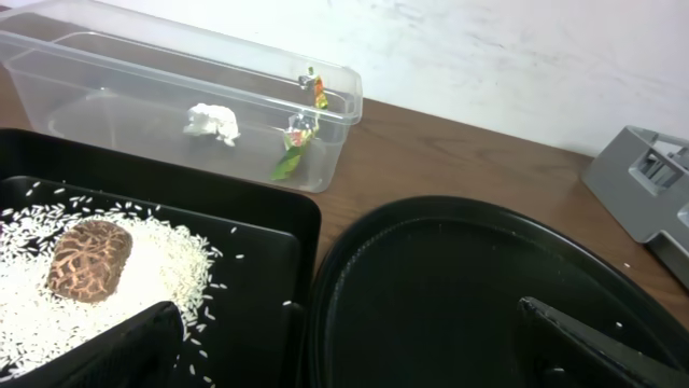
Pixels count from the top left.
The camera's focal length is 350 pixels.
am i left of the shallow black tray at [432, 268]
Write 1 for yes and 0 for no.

1

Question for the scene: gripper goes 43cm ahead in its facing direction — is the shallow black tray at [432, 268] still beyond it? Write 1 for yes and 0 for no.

0

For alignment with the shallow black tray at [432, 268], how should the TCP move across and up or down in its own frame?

8.1cm right, then 13.5cm down

